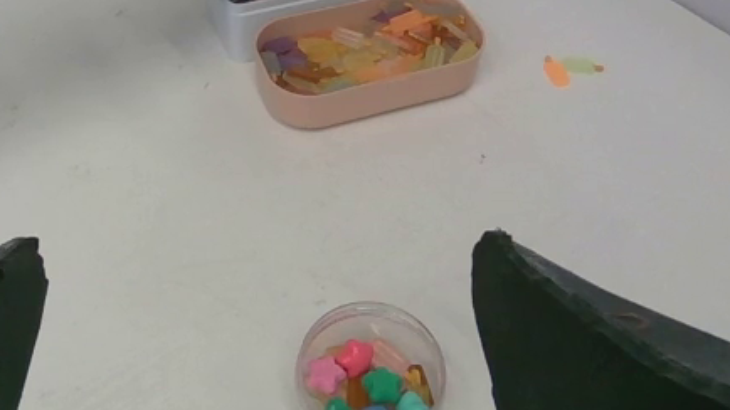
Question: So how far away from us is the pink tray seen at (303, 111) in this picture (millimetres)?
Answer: Roughly 572 mm.

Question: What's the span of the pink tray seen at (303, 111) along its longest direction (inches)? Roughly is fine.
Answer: About 8 in, I think.

